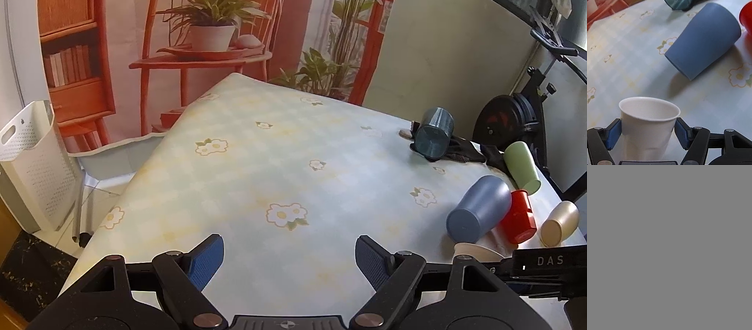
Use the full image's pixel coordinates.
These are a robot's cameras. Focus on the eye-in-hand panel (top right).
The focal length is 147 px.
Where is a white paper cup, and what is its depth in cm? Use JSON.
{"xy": [648, 126], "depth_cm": 11.0}
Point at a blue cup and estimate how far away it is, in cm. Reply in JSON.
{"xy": [704, 38], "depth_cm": 16.3}
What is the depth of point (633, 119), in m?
0.112
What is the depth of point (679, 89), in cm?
21.0
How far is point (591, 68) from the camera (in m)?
0.360
